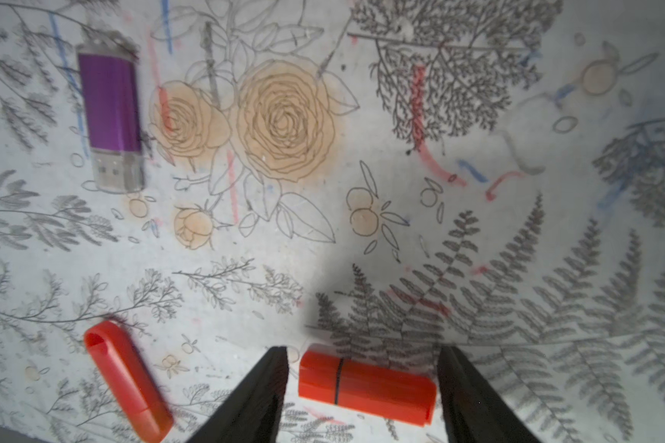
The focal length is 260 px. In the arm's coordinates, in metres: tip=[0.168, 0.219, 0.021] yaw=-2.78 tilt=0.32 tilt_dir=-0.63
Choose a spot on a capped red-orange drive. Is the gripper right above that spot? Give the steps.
Capped red-orange drive: at (367, 386)
Spot straight below the gripper: (368, 340)
Error right in the image ≈ 0.001 m
Error up in the image ≈ -0.015 m
Image right, in the arm's axes = (cos(yaw), sin(yaw)) = (cos(-2.78), sin(-2.78)) = (-0.935, -0.354)
Image up, in the arm's axes = (-sin(yaw), cos(yaw)) = (0.354, -0.935)
Move = error right × image right + error up × image up = 0.001 × (-0.935, -0.354) + (-0.015) × (0.354, -0.935) = (-0.006, 0.014) m
New position = tip + move = (0.168, 0.219) + (-0.006, 0.014) = (0.162, 0.233) m
Distance to move = √((-0.006)² + 0.014²) = 0.015 m
Lined up (within 0.02 m)? 0.015 < 0.02, so yes
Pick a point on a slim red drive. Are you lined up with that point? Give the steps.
Slim red drive: at (126, 382)
Spot straight below the gripper: (368, 340)
Error right in the image ≈ -0.116 m
Error up in the image ≈ -0.032 m
Image right, in the arm's axes = (cos(yaw), sin(yaw)) = (cos(-2.78), sin(-2.78)) = (-0.935, -0.354)
Image up, in the arm's axes = (-sin(yaw), cos(yaw)) = (0.354, -0.935)
Move = error right × image right + error up × image up = -0.116 × (-0.935, -0.354) + (-0.032) × (0.354, -0.935) = (0.097, 0.071) m
New position = tip + move = (0.168, 0.219) + (0.097, 0.071) = (0.265, 0.290) m
Distance to move = √(0.097² + 0.071²) = 0.120 m
Lined up (within 0.02 m)? 0.120 ≥ 0.02, so no
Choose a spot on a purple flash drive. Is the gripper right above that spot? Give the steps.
Purple flash drive: at (111, 112)
Spot straight below the gripper: (368, 340)
Error right in the image ≈ -0.095 m
Error up in the image ≈ 0.083 m
Image right, in the arm's axes = (cos(yaw), sin(yaw)) = (cos(-2.78), sin(-2.78)) = (-0.935, -0.354)
Image up, in the arm's axes = (-sin(yaw), cos(yaw)) = (0.354, -0.935)
Move = error right × image right + error up × image up = -0.095 × (-0.935, -0.354) + 0.083 × (0.354, -0.935) = (0.118, -0.044) m
New position = tip + move = (0.168, 0.219) + (0.118, -0.044) = (0.286, 0.175) m
Distance to move = √(0.118² + (-0.044)²) = 0.126 m
Lined up (within 0.02 m)? 0.126 ≥ 0.02, so no
